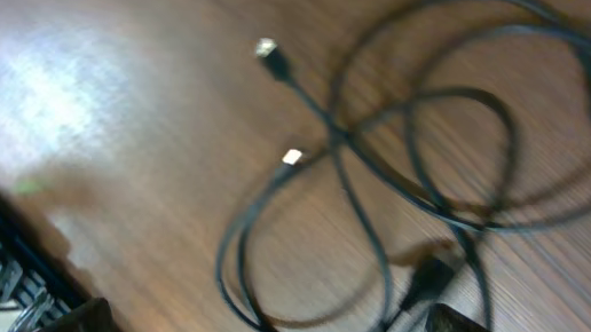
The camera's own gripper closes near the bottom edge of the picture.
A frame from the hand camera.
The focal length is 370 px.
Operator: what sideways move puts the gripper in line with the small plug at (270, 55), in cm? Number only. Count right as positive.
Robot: -0.2
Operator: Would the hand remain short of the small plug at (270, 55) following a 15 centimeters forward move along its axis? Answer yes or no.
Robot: yes
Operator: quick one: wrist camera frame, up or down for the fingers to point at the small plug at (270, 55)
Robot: up
